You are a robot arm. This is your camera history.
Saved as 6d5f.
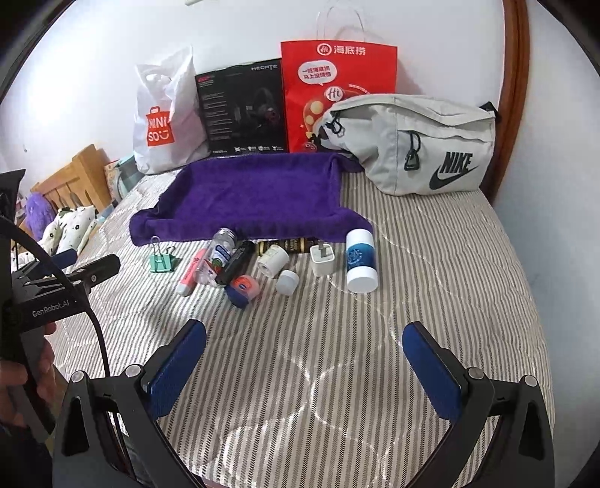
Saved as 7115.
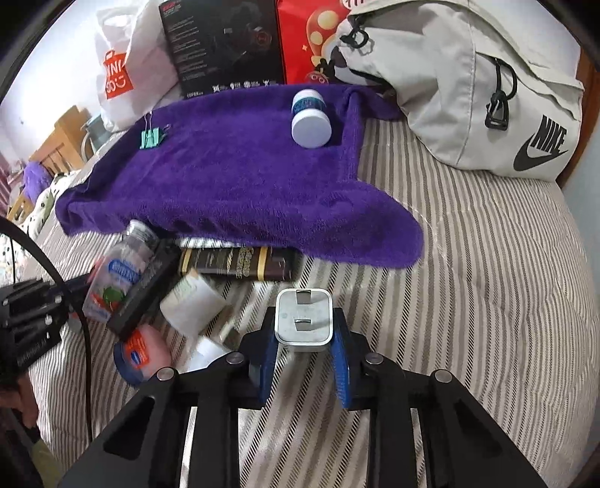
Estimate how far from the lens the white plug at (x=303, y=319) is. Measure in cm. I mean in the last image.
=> 9.8 cm
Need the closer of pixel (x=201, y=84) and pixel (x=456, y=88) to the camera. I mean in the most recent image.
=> Pixel (x=456, y=88)
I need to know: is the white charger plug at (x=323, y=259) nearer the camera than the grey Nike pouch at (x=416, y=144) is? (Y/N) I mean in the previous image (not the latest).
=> Y
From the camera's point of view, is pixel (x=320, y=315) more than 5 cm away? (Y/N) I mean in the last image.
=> Y
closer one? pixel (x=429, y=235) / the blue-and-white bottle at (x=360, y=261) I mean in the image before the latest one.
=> The blue-and-white bottle at (x=360, y=261)
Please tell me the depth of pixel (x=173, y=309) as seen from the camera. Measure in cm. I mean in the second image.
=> 10.9 cm
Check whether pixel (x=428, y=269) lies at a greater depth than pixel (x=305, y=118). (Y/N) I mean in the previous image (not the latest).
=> N
